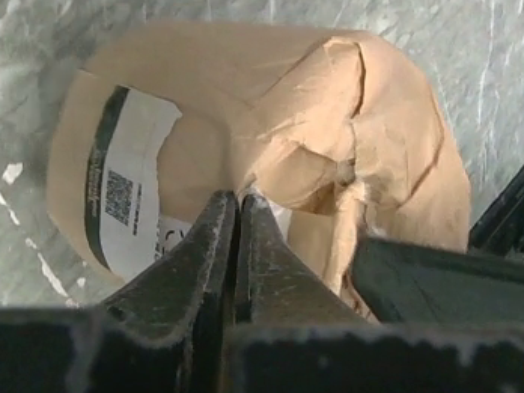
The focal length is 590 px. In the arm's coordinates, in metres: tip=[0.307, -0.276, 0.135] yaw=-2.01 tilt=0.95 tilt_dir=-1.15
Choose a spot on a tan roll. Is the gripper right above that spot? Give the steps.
Tan roll: at (240, 133)
Spot straight below the gripper: (272, 210)
Offset right in the image ≈ -0.012 m
Offset up in the image ≈ 0.021 m
Image right, in the arm's axes = (cos(yaw), sin(yaw)) = (cos(-2.01), sin(-2.01)) = (-0.425, -0.905)
Image up, in the arm's axes = (-sin(yaw), cos(yaw)) = (0.905, -0.425)
Move = offset right × image right + offset up × image up = -0.012 × (-0.425, -0.905) + 0.021 × (0.905, -0.425) = (0.024, 0.002) m
Goal = tip + move = (0.307, -0.276) + (0.024, 0.002) = (0.331, -0.274) m
Distance to move = √(0.024² + 0.002²) = 0.024 m
Lined up (within 0.02 m)? 0.024 ≥ 0.02, so no
